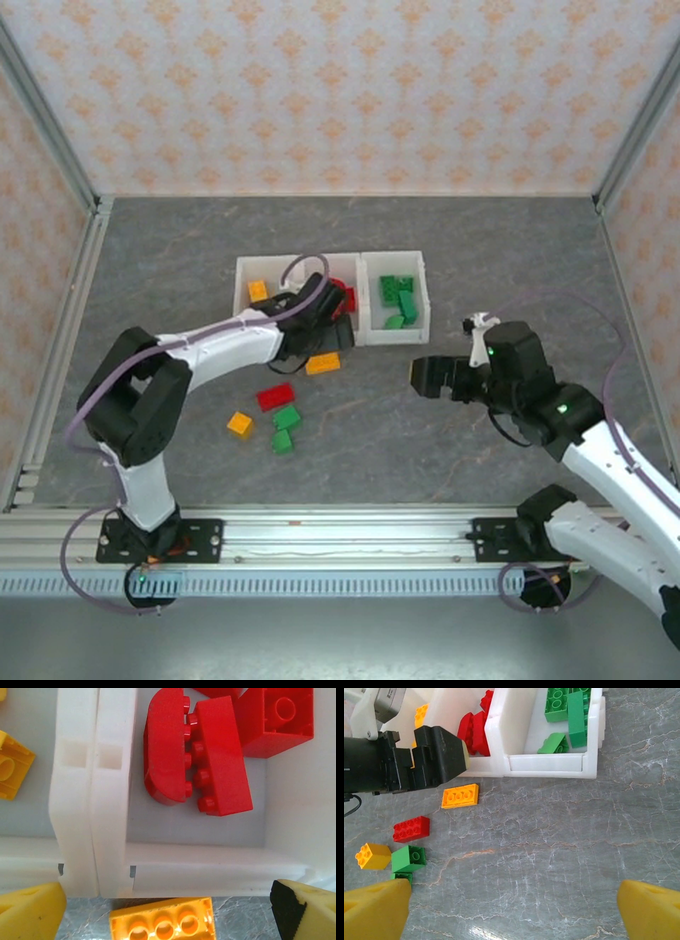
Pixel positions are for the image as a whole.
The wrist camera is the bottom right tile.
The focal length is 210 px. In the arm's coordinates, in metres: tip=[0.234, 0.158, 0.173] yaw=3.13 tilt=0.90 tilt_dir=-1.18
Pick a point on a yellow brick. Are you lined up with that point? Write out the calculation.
Yellow brick: at (374, 855)
Going straight down, the gripper lands at: (577, 887)
Error right in the image ≈ -0.316 m
Error up in the image ≈ 0.049 m
Image right, in the arm's axes = (cos(yaw), sin(yaw)) = (cos(3.13), sin(3.13)) = (-1.000, 0.012)
Image up, in the arm's axes = (-sin(yaw), cos(yaw)) = (-0.012, -1.000)
Move = error right × image right + error up × image up = -0.316 × (-1.000, 0.012) + 0.049 × (-0.012, -1.000) = (0.315, -0.053) m
Target = tip + move = (0.234, 0.158) + (0.315, -0.053) = (0.549, 0.105) m
Length of the move = √(0.315² + (-0.053)²) = 0.319 m
Lined up (within 0.02 m)? 0.319 ≥ 0.02, so no
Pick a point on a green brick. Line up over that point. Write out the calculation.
Green brick: at (408, 858)
Going straight down, the gripper lands at: (577, 887)
Error right in the image ≈ -0.235 m
Error up in the image ≈ 0.040 m
Image right, in the arm's axes = (cos(yaw), sin(yaw)) = (cos(3.13), sin(3.13)) = (-1.000, 0.012)
Image up, in the arm's axes = (-sin(yaw), cos(yaw)) = (-0.012, -1.000)
Move = error right × image right + error up × image up = -0.235 × (-1.000, 0.012) + 0.040 × (-0.012, -1.000) = (0.235, -0.043) m
Target = tip + move = (0.234, 0.158) + (0.235, -0.043) = (0.469, 0.115) m
Length of the move = √(0.235² + (-0.043)²) = 0.239 m
Lined up before the move (within 0.02 m)? 0.239 ≥ 0.02, so no
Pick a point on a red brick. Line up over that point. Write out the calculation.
Red brick: at (412, 829)
Going straight down, the gripper lands at: (577, 887)
Error right in the image ≈ -0.254 m
Error up in the image ≈ 0.091 m
Image right, in the arm's axes = (cos(yaw), sin(yaw)) = (cos(3.13), sin(3.13)) = (-1.000, 0.012)
Image up, in the arm's axes = (-sin(yaw), cos(yaw)) = (-0.012, -1.000)
Move = error right × image right + error up × image up = -0.254 × (-1.000, 0.012) + 0.091 × (-0.012, -1.000) = (0.253, -0.094) m
Target = tip + move = (0.234, 0.158) + (0.253, -0.094) = (0.487, 0.064) m
Length of the move = √(0.253² + (-0.094)²) = 0.270 m
Lined up before the move (within 0.02 m)? 0.270 ≥ 0.02, so no
